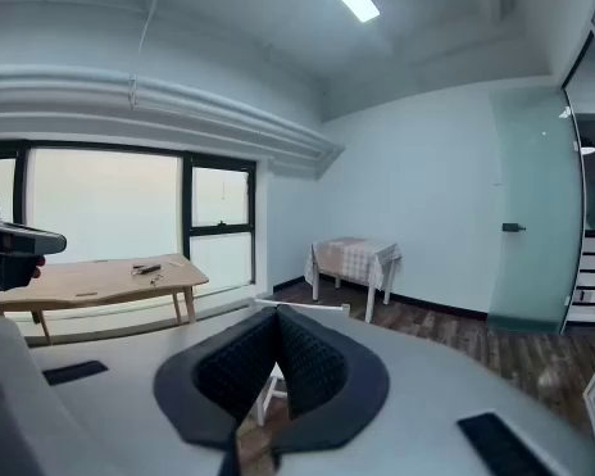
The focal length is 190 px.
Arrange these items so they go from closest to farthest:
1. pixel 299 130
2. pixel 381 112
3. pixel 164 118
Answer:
pixel 164 118
pixel 299 130
pixel 381 112

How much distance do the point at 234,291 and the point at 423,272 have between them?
2.295 m

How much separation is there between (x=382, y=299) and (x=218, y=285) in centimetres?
210.5

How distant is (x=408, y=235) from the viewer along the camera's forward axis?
7.113 ft

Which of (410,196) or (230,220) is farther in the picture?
(230,220)

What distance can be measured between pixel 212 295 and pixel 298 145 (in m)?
2.281

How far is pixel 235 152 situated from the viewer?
1.951 m

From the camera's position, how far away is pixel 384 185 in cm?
229.6

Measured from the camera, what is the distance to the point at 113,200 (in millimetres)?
1406

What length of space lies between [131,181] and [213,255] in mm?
1247

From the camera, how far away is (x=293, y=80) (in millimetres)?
2273

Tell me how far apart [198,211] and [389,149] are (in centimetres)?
243.5

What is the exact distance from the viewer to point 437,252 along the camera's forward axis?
6.429ft

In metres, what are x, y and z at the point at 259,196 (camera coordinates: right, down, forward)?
(-0.484, -0.523, 2.420)

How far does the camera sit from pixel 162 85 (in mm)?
894

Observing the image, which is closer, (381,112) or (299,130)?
(299,130)

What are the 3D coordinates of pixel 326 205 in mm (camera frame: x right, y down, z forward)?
(445, -485, 2946)

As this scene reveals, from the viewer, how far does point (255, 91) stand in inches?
74.73

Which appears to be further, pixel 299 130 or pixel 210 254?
pixel 210 254

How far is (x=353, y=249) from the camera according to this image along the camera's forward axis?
1.970 m

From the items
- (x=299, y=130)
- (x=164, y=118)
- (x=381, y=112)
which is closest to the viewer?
(x=164, y=118)

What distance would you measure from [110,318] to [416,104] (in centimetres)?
408.9

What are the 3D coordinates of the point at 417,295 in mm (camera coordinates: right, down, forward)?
(1425, 710, 2152)
